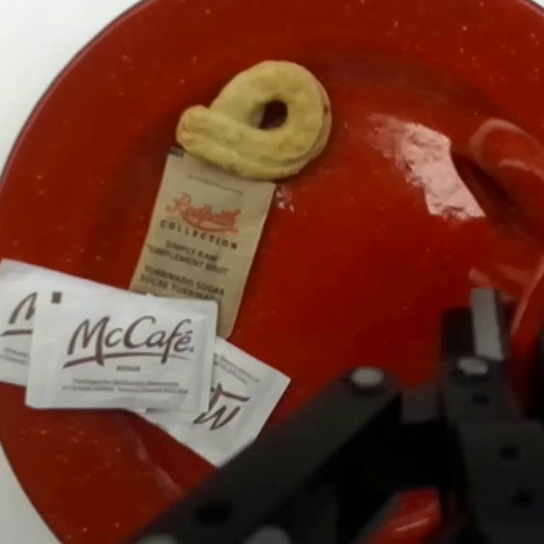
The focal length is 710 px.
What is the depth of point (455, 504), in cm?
10.7
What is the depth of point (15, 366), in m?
0.248
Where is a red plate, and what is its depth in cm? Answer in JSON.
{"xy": [332, 4], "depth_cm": 25.0}
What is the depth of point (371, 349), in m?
0.273
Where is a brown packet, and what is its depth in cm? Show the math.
Position in the image: (202, 247)
Endpoints: (148, 227), (253, 259)
Apparent span = sqrt((253 - 148)^2 + (259 - 227)^2) = 110 px
Actual span: about 4.1 cm
Depth = focal length * actual span / apparent span = 710 * 4.1 / 110 = 26.5 cm
